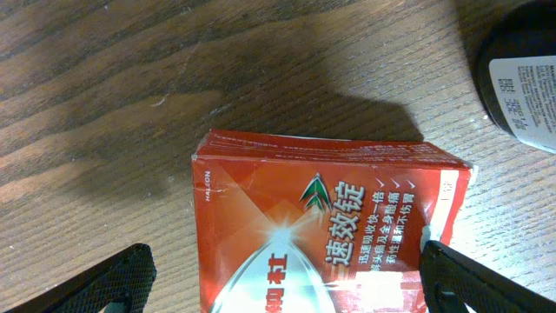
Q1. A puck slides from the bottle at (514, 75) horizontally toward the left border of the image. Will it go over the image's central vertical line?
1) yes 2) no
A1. 1

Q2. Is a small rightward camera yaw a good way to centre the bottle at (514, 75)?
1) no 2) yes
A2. 2

